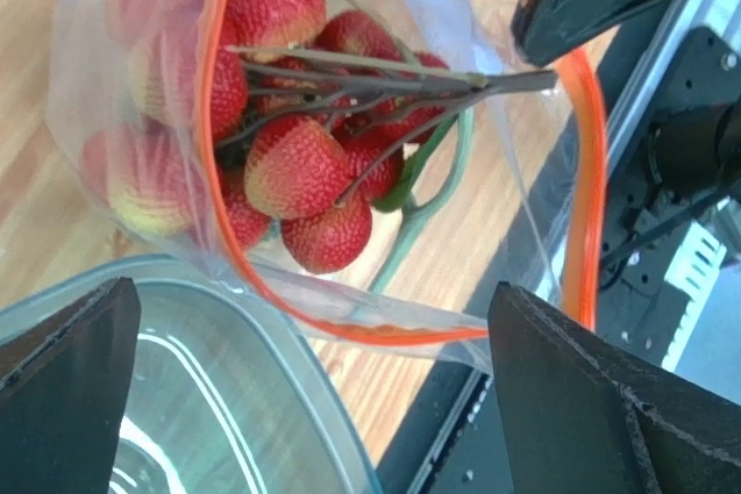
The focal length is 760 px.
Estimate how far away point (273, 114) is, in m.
0.255
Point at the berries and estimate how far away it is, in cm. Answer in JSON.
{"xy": [287, 155], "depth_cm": 25.4}
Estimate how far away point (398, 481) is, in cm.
47.0
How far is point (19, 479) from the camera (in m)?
0.090
